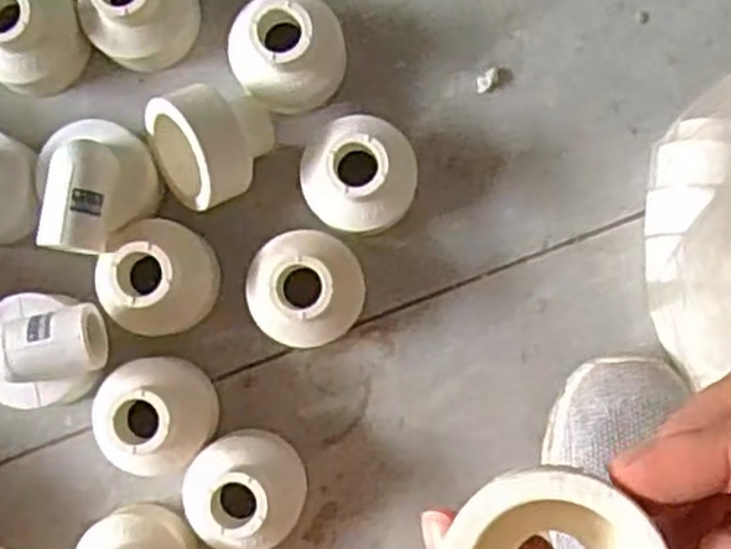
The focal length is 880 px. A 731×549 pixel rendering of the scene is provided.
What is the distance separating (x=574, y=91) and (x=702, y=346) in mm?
170

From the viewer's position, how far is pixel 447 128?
0.52 m

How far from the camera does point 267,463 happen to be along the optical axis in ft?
1.55

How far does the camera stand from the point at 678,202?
466mm

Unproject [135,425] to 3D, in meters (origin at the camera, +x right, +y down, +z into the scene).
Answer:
(-0.124, 0.082, 0.478)

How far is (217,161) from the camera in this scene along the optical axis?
467 millimetres

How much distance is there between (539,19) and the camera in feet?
1.70

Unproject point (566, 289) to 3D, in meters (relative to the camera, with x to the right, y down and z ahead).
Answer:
(0.115, 0.008, 0.508)

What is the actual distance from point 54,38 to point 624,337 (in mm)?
363

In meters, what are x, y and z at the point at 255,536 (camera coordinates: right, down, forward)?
(-0.058, 0.139, 0.469)

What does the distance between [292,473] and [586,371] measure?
16.9 centimetres

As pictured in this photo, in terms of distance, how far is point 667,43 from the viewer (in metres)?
0.52

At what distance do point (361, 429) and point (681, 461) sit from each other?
0.33 m

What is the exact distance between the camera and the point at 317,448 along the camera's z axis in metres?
0.51

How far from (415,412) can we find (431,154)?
0.489 ft

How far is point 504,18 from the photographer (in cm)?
51.8

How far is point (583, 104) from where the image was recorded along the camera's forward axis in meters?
0.52

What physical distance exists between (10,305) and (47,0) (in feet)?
0.56
